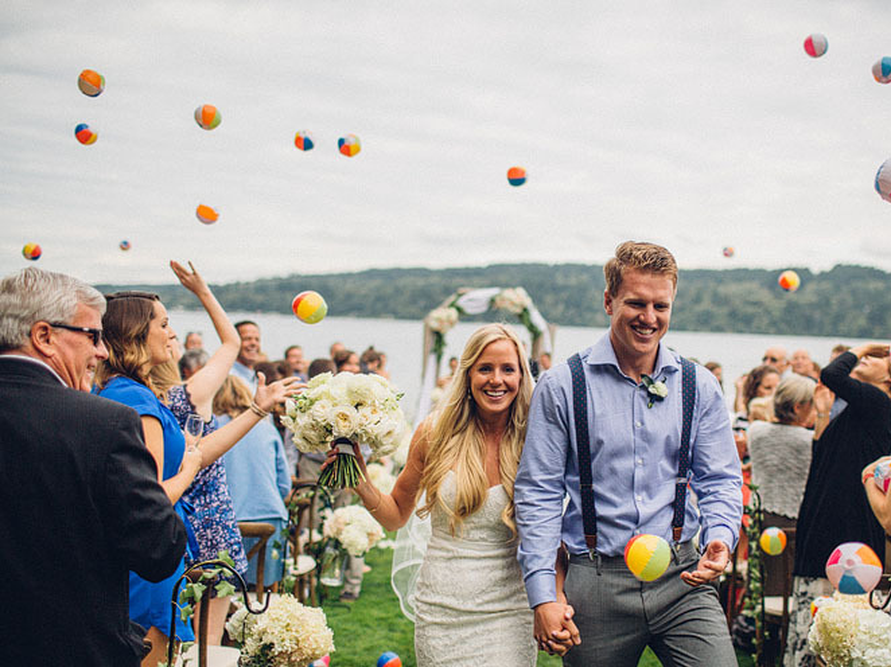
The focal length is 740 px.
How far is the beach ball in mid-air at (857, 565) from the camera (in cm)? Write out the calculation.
Edge pixels: (825, 568), (882, 568)
Physical size ≈ 27.1 cm
Size in pixels = 882 − 825 = 57 px
Distance = focal length × physical size ÷ size in pixels = 740 × 27.1 ÷ 57 = 351.8 cm
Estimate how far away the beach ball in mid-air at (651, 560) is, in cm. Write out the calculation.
Edge pixels: (647, 534), (647, 582)
Physical size ≈ 17.7 cm
Size in pixels = 582 − 534 = 48 px
Distance = focal length × physical size ÷ size in pixels = 740 × 17.7 ÷ 48 = 272.9 cm
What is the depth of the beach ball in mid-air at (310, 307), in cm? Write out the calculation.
Edge pixels: (291, 307), (328, 307)
Physical size ≈ 21.6 cm
Size in pixels = 328 − 291 = 37 px
Distance = focal length × physical size ÷ size in pixels = 740 × 21.6 ÷ 37 = 432.0 cm
